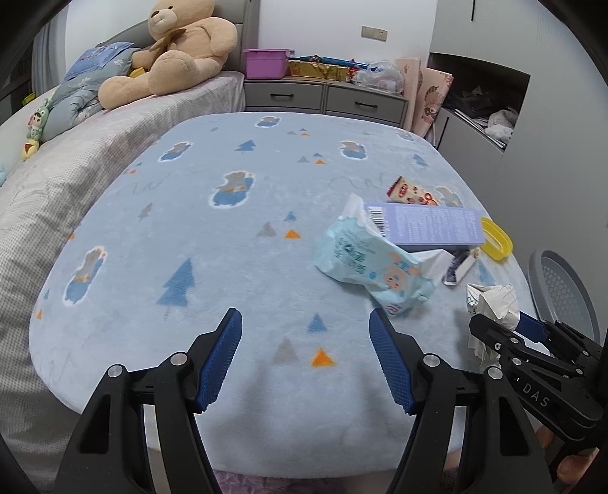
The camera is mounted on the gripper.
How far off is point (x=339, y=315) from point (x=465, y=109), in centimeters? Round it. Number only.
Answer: 140
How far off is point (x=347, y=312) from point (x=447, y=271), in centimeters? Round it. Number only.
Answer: 12
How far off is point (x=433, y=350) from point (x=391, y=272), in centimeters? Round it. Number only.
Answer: 8
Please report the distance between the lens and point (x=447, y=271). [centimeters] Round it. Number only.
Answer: 21
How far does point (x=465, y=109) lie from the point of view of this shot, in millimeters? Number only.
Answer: 861
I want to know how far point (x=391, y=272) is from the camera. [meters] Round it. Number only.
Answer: 0.17
